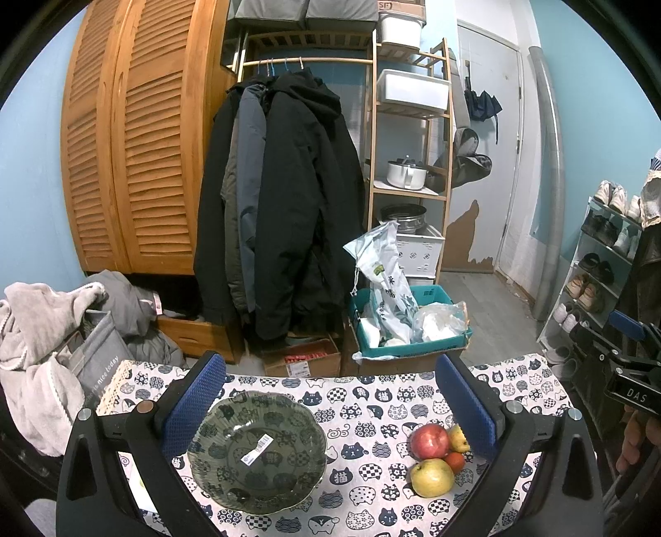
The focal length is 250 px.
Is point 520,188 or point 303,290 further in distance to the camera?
point 520,188

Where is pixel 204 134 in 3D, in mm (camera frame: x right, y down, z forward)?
(-343, -399, 559)

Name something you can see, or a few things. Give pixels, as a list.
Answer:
- empty green glass bowl [257,451]

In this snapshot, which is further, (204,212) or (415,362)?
(415,362)

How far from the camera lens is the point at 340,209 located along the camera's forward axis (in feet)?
2.21

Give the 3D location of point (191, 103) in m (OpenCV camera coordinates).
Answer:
(-0.378, -0.483, 0.500)

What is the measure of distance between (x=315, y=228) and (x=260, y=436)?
52.6cm

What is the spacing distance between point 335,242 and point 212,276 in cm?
36.1

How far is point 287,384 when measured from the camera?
0.50 meters

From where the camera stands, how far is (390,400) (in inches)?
18.62

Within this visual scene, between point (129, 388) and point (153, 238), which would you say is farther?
point (153, 238)

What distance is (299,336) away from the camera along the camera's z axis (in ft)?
3.20

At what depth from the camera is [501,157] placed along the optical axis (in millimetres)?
1376

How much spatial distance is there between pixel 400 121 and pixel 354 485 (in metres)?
1.23

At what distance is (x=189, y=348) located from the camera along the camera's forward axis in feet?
3.02

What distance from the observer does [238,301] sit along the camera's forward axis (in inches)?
27.83

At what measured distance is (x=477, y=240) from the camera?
1.71m

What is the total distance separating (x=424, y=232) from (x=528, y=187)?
4.157 ft
